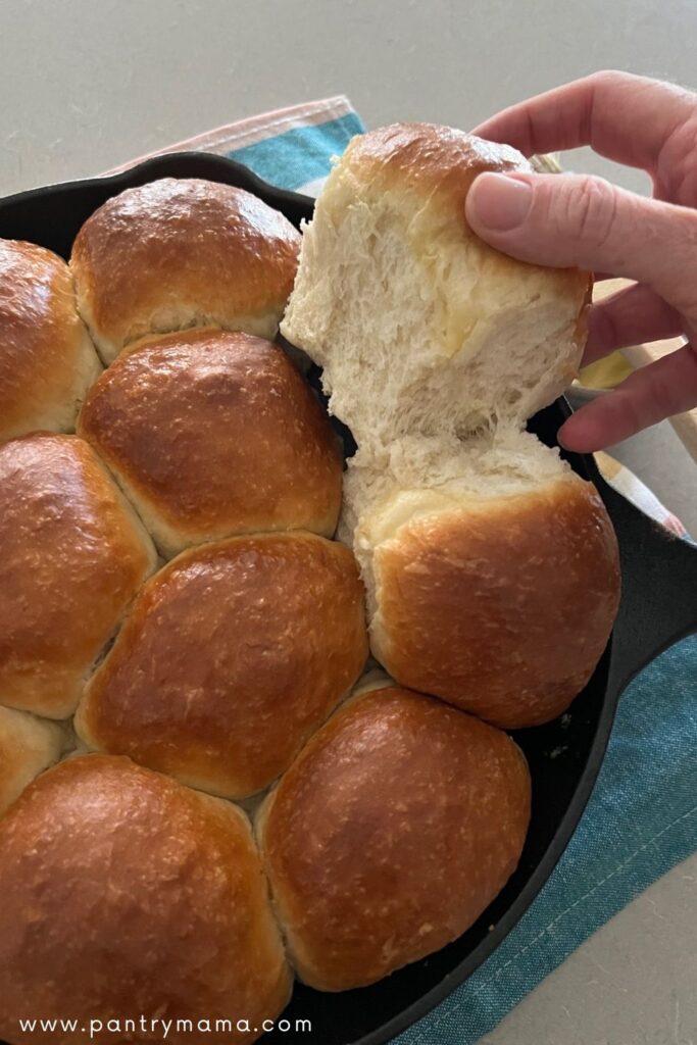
Could you tell me the width of the dinner roll at (426, 293)?
(A) 139 millimetres
(B) 72 millimetres
(B) 72 millimetres
distance from camera to the dinner roll at (426, 293)?
(A) 498 millimetres
(B) 919 millimetres
(C) 270 millimetres
(D) 147 millimetres
(C) 270 millimetres
